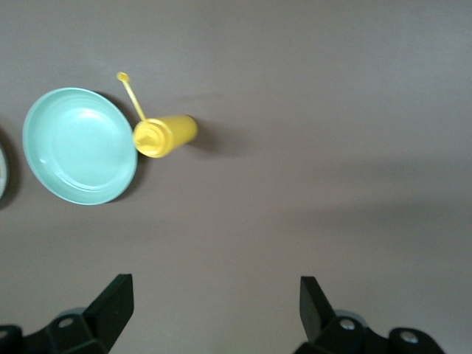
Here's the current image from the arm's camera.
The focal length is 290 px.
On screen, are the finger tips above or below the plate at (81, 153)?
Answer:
below
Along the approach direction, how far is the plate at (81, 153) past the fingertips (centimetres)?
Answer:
about 34.8 centimetres
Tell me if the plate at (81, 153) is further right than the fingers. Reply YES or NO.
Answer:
NO
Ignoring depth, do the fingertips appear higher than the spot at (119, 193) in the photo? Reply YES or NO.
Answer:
NO
